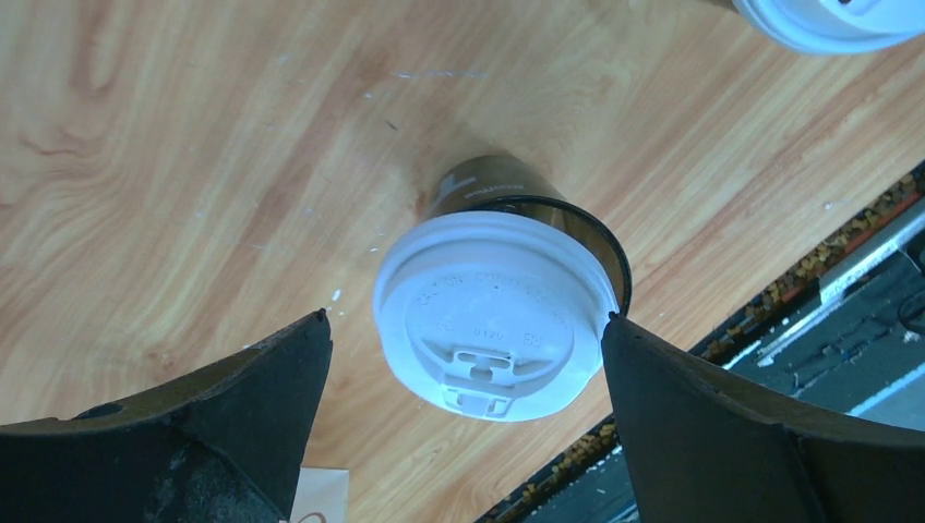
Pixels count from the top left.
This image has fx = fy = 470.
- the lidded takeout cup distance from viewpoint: 16.5 cm
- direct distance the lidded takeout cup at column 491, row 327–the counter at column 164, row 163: 18.7 cm
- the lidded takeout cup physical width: 8.1 cm
